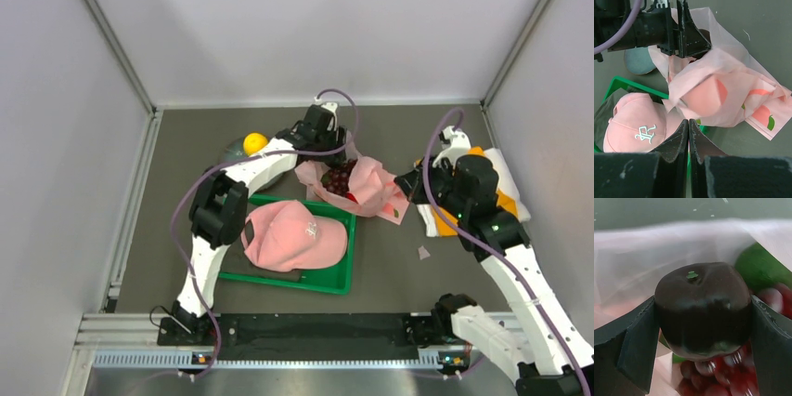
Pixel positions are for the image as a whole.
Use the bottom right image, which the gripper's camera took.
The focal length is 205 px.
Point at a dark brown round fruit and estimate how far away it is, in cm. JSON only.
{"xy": [702, 308], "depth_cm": 10.9}
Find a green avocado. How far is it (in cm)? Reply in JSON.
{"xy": [759, 267], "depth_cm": 18.0}
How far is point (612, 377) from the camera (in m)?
0.071
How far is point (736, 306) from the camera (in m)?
0.114
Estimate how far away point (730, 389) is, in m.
0.154
